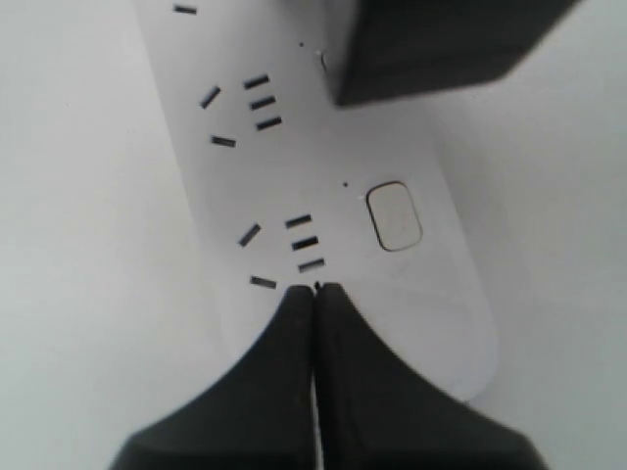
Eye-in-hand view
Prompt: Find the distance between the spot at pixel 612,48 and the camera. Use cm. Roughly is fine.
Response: 14 cm

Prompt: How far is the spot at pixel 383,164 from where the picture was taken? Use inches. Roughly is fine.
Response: 5 in

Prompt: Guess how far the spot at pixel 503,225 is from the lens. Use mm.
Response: 142 mm

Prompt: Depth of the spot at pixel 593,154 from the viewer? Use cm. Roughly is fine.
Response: 14 cm

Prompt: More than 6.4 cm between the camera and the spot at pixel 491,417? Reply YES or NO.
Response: YES

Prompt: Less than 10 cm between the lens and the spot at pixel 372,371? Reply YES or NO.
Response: YES

